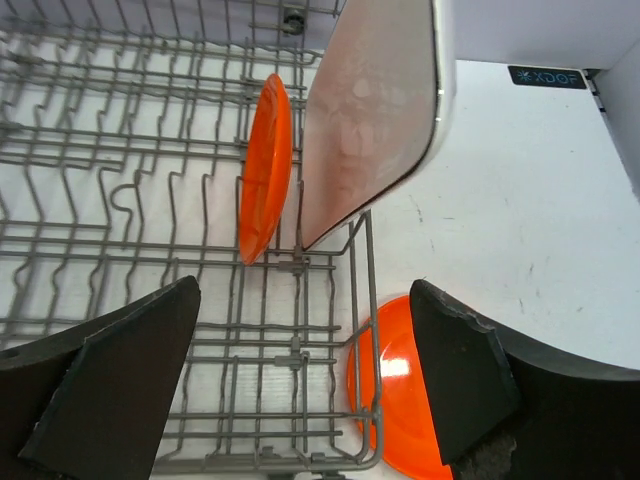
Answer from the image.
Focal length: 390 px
I need the distance from the fingertips to the orange plate at (267, 167). A rough figure will do. Roughly 6 inches.
